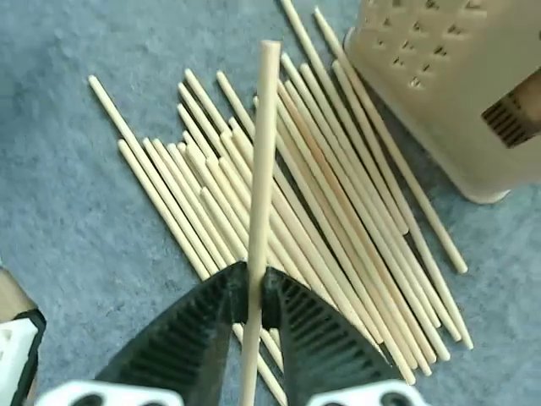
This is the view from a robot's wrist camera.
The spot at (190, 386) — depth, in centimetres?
7.9 centimetres
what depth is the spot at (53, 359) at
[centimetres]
21.5 centimetres
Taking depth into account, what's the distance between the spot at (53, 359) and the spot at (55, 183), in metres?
0.102 metres
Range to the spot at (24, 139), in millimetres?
234 millimetres
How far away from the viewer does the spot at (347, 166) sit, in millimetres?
237 millimetres
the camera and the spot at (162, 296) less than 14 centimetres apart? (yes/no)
no
